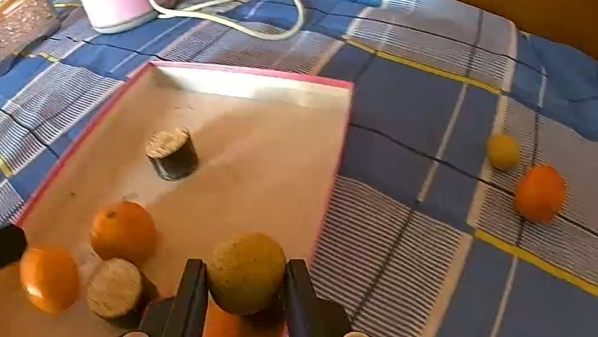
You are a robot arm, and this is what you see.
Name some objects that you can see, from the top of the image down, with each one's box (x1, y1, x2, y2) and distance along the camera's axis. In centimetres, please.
- brown cylindrical piece: [146, 128, 199, 181]; 25.2 cm
- small yellow fruit: [486, 133, 519, 172]; 22.5 cm
- small yellow fruit: [207, 233, 286, 316]; 11.1 cm

